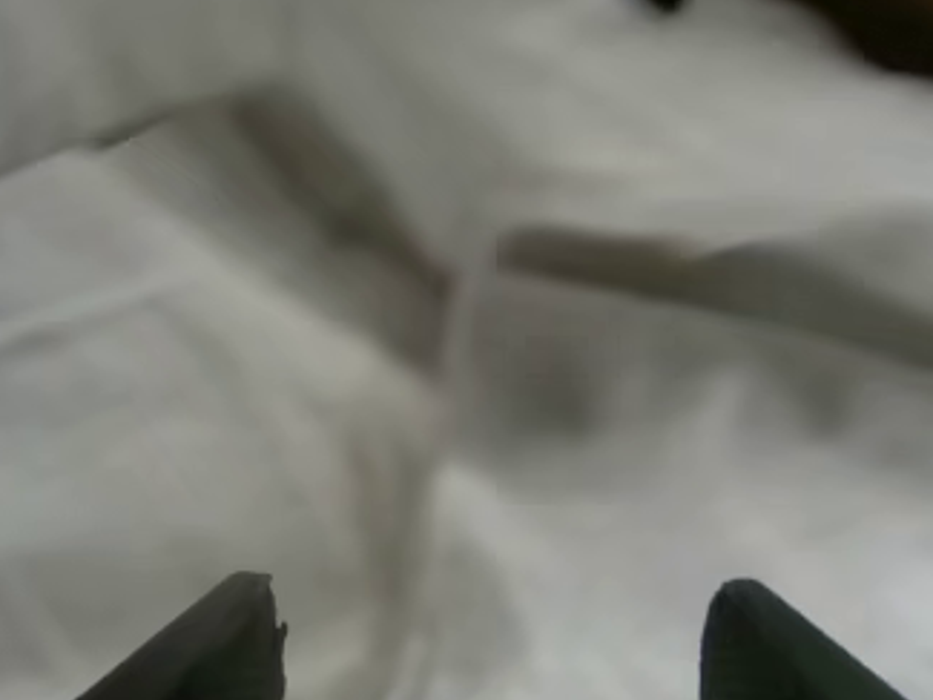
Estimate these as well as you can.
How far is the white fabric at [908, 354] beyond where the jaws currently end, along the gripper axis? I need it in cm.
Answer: About 4.1cm.
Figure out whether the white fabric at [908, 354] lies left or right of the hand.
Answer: Right.
